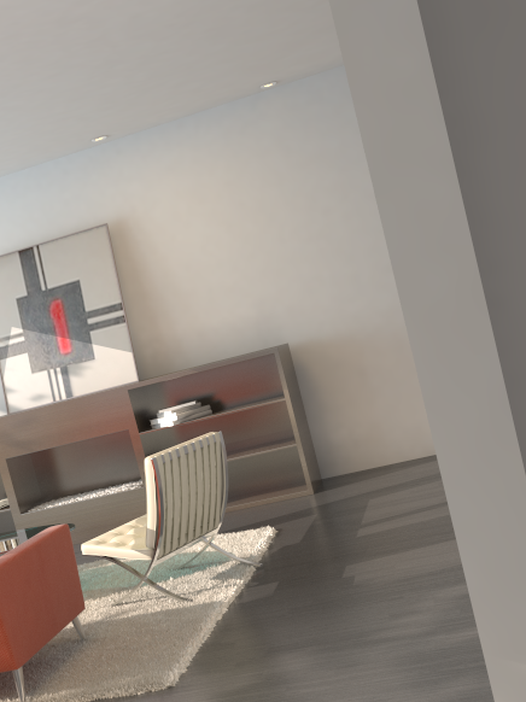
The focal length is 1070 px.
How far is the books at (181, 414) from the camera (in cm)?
861.2
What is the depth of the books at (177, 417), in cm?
861.5
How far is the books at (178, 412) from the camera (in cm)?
860.9
